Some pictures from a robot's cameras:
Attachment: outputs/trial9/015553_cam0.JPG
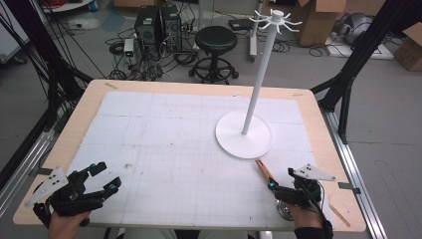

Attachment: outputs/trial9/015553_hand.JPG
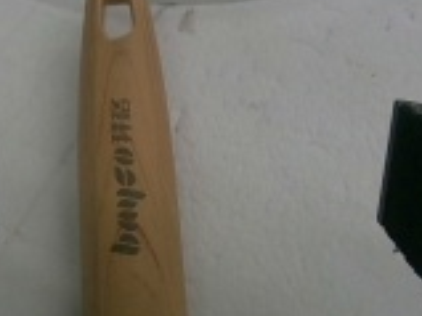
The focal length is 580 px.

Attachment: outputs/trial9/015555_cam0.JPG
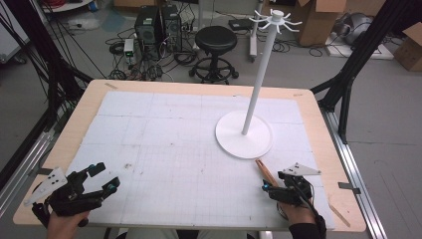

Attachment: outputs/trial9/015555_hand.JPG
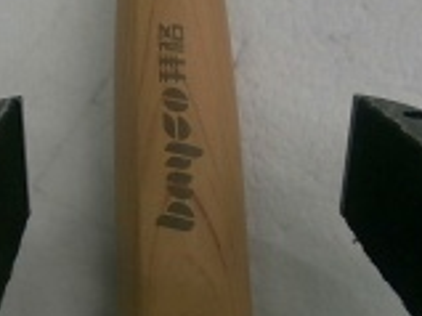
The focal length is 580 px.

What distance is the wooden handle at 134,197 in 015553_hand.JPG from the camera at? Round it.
The depth is 13 centimeters.
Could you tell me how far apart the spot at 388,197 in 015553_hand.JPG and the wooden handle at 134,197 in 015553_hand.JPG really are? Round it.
~5 centimeters
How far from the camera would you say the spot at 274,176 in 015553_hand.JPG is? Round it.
It's roughly 16 centimeters from the lens.
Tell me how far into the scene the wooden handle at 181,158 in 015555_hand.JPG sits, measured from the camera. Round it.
That's 10 centimeters.
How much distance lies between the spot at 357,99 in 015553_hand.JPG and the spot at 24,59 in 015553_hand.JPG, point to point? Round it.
The distance is about 10 centimeters.
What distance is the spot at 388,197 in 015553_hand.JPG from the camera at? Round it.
Roughly 11 centimeters from the viewpoint.
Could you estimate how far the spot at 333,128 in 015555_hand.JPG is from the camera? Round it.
13 centimeters.
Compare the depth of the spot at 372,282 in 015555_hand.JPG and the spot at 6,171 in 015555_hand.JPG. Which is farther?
That's the spot at 372,282 in 015555_hand.JPG.
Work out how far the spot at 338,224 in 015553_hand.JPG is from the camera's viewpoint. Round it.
It's roughly 16 centimeters from the lens.
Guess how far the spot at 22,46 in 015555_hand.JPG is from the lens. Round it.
Maybe 13 centimeters.
